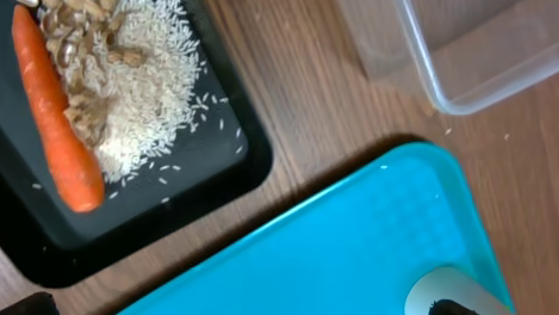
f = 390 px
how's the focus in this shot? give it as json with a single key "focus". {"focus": "slightly soft"}
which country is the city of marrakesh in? marrakesh is in morocco.
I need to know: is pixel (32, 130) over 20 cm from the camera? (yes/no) yes
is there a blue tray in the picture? yes, there's a bright blue tray in view.
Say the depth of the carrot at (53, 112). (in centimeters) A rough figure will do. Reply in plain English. About 23 cm from the camera.
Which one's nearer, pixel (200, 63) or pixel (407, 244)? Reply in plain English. That's pixel (200, 63).
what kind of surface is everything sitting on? it's all on a brown surface with a wood grain look.
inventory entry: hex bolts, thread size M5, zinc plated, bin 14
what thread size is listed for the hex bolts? the hex bolts are listed as M5.
